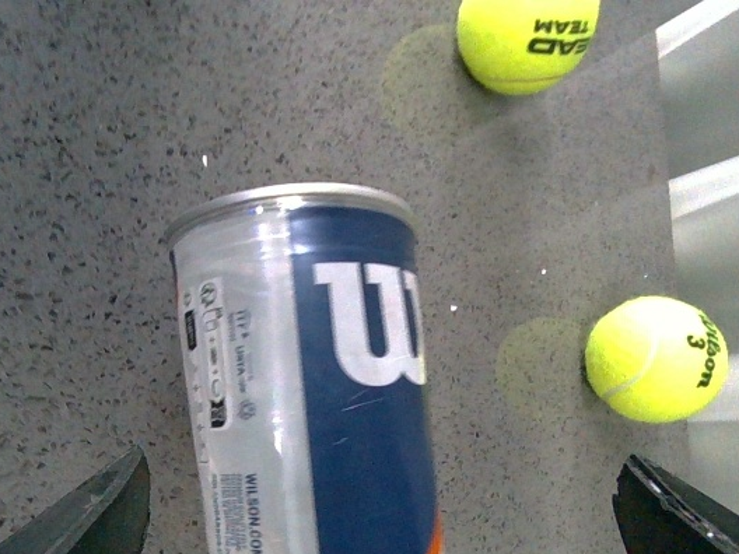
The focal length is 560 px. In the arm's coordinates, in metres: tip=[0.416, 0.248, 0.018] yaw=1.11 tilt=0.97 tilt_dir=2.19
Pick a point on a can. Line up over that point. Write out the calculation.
Can: pixel (317, 435)
Where the gripper would land: (313, 471)
Gap right in the image ≈ 0.000 m
Gap up in the image ≈ 0.008 m
Image right, in the arm's axes = (cos(yaw), sin(yaw)) = (cos(1.11), sin(1.11)) = (0.445, 0.896)
Image up, in the arm's axes = (-sin(yaw), cos(yaw)) = (-0.896, 0.445)
Move = gap right · image right + gap up · image up = 0.000 · (0.445, 0.896) + 0.008 · (-0.896, 0.445) = (-0.007, 0.004) m
Goal = tip + move = (0.416, 0.248) + (-0.007, 0.004) = (0.409, 0.252) m
Length of the move = √((-0.007)² + 0.004²) = 0.008 m
Already lined up (within 0.02 m)? 0.008 < 0.02, so yes
